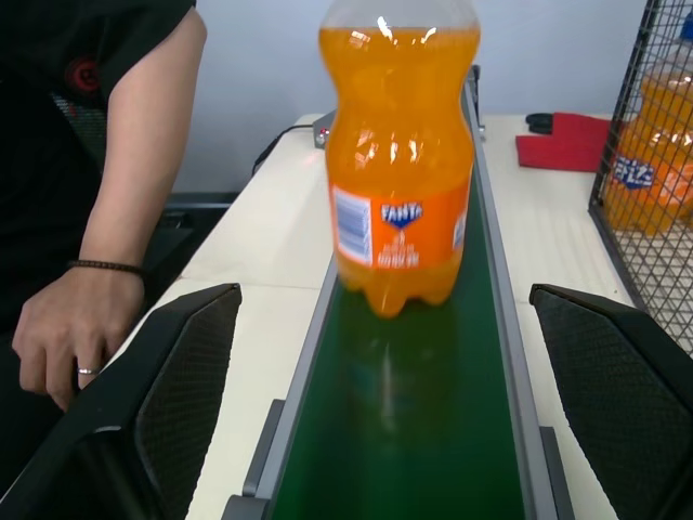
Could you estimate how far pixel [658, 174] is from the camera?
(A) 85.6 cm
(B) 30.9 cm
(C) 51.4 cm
(B)
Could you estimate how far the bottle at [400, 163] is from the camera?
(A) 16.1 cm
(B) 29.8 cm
(A)
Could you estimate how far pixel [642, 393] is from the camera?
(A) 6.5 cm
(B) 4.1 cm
(A)
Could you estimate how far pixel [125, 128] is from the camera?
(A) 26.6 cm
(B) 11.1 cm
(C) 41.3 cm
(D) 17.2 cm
(C)
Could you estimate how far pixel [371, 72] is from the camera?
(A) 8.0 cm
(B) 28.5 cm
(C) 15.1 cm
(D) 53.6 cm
(C)
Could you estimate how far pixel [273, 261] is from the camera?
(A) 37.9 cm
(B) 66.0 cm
(A)
